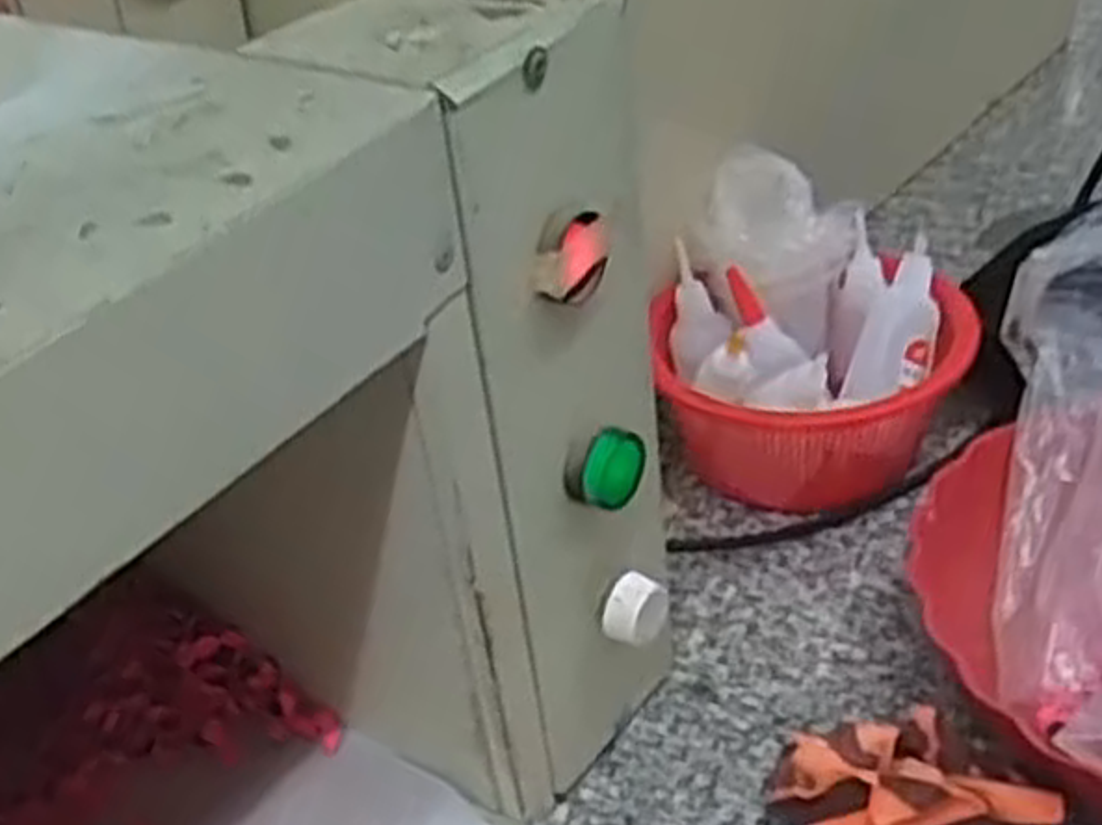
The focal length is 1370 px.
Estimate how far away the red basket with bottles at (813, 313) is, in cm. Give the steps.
Edges: (863, 214), (703, 484)
Physical span ≈ 14.6 cm
Span in pixels = √((863 - 703)² + (484 - 214)²) = 314 px
Distance from the camera = focal length · physical span / span in pixels = 1370 · 14.6 / 314 = 63.7 cm
